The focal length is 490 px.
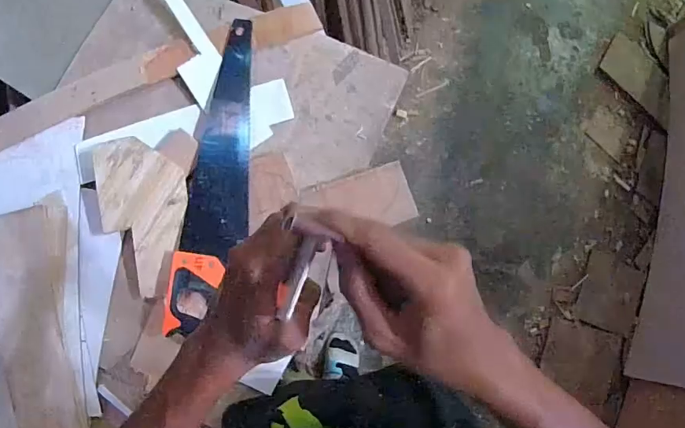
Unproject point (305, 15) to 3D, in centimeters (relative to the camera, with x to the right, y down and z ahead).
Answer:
(-5.9, -33.0, 75.7)

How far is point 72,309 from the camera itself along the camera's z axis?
24.65 inches

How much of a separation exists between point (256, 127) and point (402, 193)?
0.24 metres

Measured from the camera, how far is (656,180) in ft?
4.83

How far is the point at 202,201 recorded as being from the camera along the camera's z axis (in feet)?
2.21

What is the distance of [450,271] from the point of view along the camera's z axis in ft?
0.81

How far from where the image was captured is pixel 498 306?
4.731ft

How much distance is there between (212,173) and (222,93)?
12.7 centimetres

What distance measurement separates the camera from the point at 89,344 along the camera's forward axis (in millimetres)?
627

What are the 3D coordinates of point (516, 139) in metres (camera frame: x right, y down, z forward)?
(0.570, -0.244, 1.500)

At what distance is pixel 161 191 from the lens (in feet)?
2.16

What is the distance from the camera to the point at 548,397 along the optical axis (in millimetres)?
299

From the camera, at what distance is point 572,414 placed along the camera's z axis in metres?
0.30

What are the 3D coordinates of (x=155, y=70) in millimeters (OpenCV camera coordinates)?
(-295, -231, 706)
